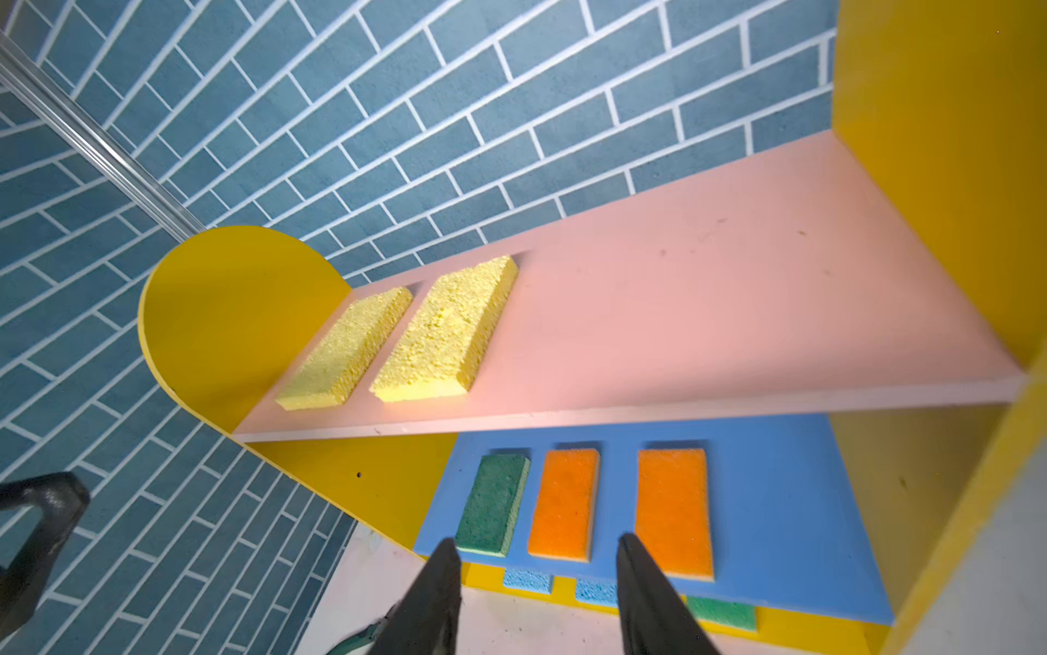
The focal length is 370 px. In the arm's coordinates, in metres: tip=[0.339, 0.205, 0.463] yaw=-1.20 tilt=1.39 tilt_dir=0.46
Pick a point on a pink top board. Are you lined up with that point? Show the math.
Pink top board: pixel (750, 290)
Where the gripper would land if lowered straight down: (592, 618)
Error right in the picture ≈ 0.102 m
Error up in the picture ≈ 0.117 m
Picture right, in the arm's axes = (cos(yaw), sin(yaw)) = (cos(-1.20), sin(-1.20)) = (0.362, -0.932)
Picture up, in the arm's axes = (-sin(yaw), cos(yaw)) = (0.932, 0.362)
Move = error right × picture right + error up × picture up = 0.102 × (0.362, -0.932) + 0.117 × (0.932, 0.362) = (0.146, -0.053) m
Target = tip + move = (0.339, 0.205) + (0.146, -0.053) = (0.485, 0.152) m
Distance to move = √(0.146² + (-0.053)²) = 0.155 m
Lined up (within 0.02 m)? 0.155 ≥ 0.02, so no
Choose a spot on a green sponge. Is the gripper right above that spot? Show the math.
Green sponge: pixel (492, 508)
Where the gripper would land if lowered straight down: (592, 618)
Error right in the picture ≈ -0.189 m
Error up in the picture ≈ 0.202 m
Picture right, in the arm's axes = (cos(yaw), sin(yaw)) = (cos(-1.20), sin(-1.20)) = (0.362, -0.932)
Picture up, in the arm's axes = (-sin(yaw), cos(yaw)) = (0.932, 0.362)
Move = error right × picture right + error up × picture up = -0.189 × (0.362, -0.932) + 0.202 × (0.932, 0.362) = (0.120, 0.249) m
Target = tip + move = (0.339, 0.205) + (0.120, 0.249) = (0.459, 0.454) m
Distance to move = √(0.120² + 0.249²) = 0.276 m
Lined up (within 0.02 m)? 0.276 ≥ 0.02, so no
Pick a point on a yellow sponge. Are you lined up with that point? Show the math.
Yellow sponge: pixel (322, 385)
Where the gripper would land if lowered straight down: (592, 618)
Error right in the picture ≈ -0.192 m
Error up in the picture ≈ 0.166 m
Picture right, in the arm's axes = (cos(yaw), sin(yaw)) = (cos(-1.20), sin(-1.20)) = (0.362, -0.932)
Picture up, in the arm's axes = (-sin(yaw), cos(yaw)) = (0.932, 0.362)
Move = error right × picture right + error up × picture up = -0.192 × (0.362, -0.932) + 0.166 × (0.932, 0.362) = (0.085, 0.239) m
Target = tip + move = (0.339, 0.205) + (0.085, 0.239) = (0.424, 0.444) m
Distance to move = √(0.085² + 0.239²) = 0.254 m
Lined up (within 0.02 m)? 0.254 ≥ 0.02, so no
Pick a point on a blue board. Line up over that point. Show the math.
Blue board: pixel (794, 560)
Where the gripper would land if lowered straight down: (592, 618)
Error right in the picture ≈ 0.105 m
Error up in the picture ≈ 0.097 m
Picture right, in the arm's axes = (cos(yaw), sin(yaw)) = (cos(-1.20), sin(-1.20)) = (0.362, -0.932)
Picture up, in the arm's axes = (-sin(yaw), cos(yaw)) = (0.932, 0.362)
Move = error right × picture right + error up × picture up = 0.105 × (0.362, -0.932) + 0.097 × (0.932, 0.362) = (0.128, -0.063) m
Target = tip + move = (0.339, 0.205) + (0.128, -0.063) = (0.467, 0.142) m
Distance to move = √(0.128² + (-0.063)²) = 0.143 m
Lined up to begin with (within 0.02 m)? 0.143 ≥ 0.02, so no
